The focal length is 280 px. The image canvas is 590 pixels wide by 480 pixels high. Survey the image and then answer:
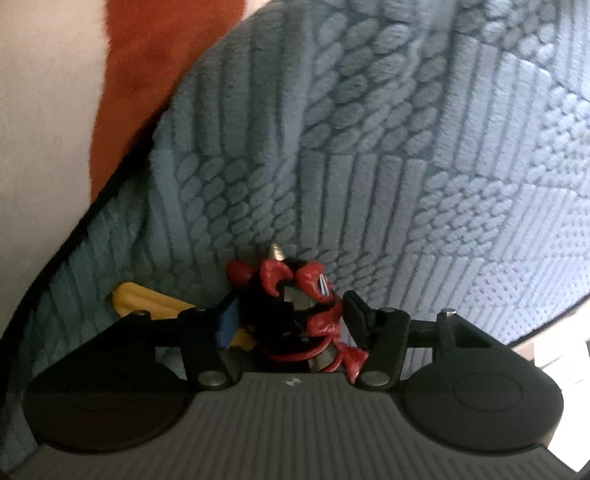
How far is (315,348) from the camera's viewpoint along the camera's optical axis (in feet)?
0.45

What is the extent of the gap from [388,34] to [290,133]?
0.220 feet

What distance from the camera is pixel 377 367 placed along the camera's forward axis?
0.218 feet

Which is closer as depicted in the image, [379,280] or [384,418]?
[384,418]

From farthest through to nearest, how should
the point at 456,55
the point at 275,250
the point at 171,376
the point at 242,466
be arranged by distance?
the point at 275,250
the point at 456,55
the point at 171,376
the point at 242,466

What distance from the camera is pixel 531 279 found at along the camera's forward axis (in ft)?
0.58

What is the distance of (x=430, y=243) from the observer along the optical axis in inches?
6.14

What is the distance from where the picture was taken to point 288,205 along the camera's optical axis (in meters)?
0.14

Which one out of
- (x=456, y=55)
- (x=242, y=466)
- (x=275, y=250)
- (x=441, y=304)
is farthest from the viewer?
(x=441, y=304)

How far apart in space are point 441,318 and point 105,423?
10.9 centimetres

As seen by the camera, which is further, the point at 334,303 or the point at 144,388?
the point at 334,303

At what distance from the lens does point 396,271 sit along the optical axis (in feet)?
0.55

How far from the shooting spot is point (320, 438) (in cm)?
4.3

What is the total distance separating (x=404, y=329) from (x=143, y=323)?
0.09 metres

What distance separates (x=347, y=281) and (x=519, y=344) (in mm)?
291

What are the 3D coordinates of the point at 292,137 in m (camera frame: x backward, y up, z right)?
(-0.123, 0.043, -0.001)

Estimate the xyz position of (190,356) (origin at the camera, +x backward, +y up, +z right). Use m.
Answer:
(-0.070, -0.035, -0.030)

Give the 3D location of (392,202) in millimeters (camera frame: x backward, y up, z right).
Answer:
(-141, 16, 51)

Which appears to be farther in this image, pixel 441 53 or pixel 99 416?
pixel 441 53

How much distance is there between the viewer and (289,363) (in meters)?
0.14

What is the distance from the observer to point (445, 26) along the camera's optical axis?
0.294ft

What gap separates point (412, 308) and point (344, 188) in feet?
0.37

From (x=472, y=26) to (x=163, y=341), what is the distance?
19.1cm
